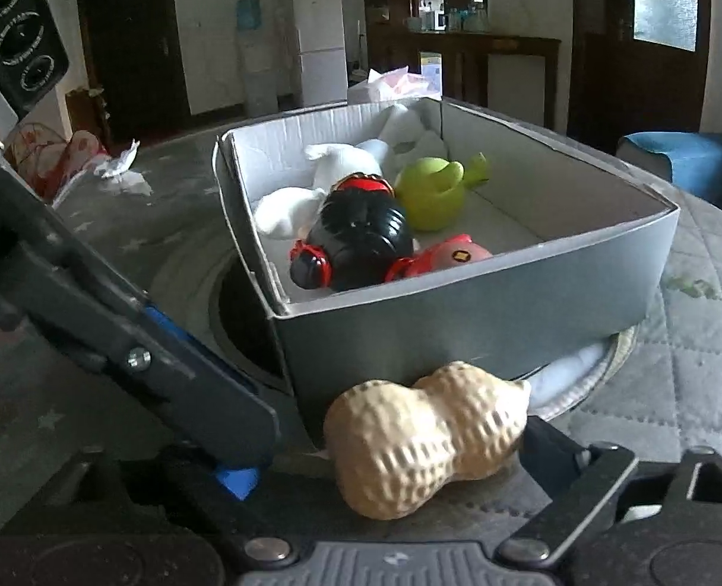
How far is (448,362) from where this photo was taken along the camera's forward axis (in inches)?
6.09

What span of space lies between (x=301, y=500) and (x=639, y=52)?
8.431 ft

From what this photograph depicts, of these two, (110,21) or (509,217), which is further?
(110,21)

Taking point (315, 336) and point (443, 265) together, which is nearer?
point (315, 336)

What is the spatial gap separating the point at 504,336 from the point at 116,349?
13.0 centimetres

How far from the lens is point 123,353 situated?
8.2 centimetres

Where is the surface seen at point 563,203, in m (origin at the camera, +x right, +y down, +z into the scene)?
(0.129, -0.059, 0.260)

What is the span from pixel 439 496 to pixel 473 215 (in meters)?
0.223

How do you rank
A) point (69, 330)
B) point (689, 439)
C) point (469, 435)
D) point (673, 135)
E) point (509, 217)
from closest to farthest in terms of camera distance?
1. point (69, 330)
2. point (469, 435)
3. point (689, 439)
4. point (509, 217)
5. point (673, 135)

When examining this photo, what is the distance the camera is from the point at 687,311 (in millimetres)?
213

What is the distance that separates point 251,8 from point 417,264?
493.8 cm

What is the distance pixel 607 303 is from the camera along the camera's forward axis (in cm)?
17.5

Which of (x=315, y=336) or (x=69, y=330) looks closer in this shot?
(x=69, y=330)

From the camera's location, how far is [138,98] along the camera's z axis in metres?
4.019

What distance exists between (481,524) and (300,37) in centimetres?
473.6

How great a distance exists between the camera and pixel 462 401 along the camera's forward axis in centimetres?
13.0

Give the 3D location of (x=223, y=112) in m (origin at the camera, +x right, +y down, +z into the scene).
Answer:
(-1.545, -2.005, 4.475)

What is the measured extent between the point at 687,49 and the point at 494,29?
1.375 m

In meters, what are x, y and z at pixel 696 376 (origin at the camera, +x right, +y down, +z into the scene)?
(0.168, 0.041, 0.173)

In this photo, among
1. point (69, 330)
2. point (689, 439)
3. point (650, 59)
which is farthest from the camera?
point (650, 59)

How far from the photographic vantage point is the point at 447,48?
6.705 feet

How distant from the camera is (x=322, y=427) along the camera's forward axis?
0.462 ft

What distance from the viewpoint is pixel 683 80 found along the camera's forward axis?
60.36 inches
